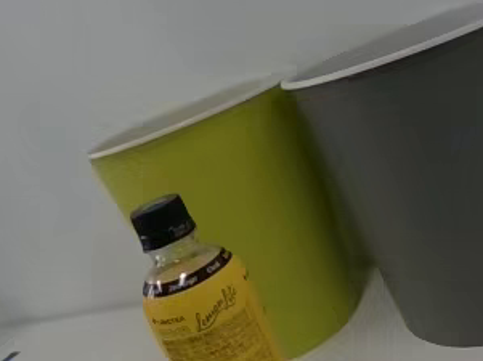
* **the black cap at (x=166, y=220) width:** 1.1 inches
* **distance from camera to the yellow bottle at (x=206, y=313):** 13.3 inches
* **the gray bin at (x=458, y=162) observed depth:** 16.2 inches
